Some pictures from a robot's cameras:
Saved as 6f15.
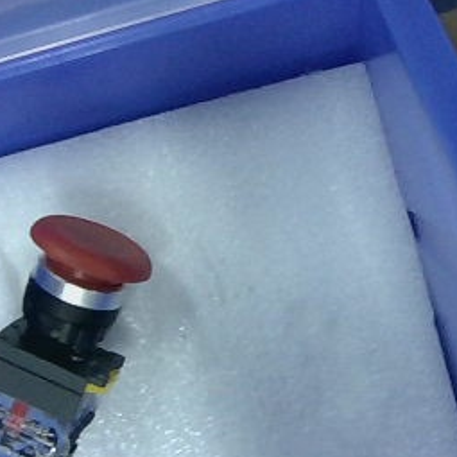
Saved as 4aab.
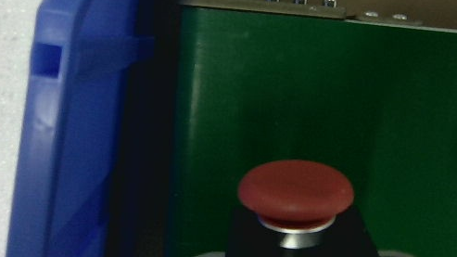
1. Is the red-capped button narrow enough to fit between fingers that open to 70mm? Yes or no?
yes
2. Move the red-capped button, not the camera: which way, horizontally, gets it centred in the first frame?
right
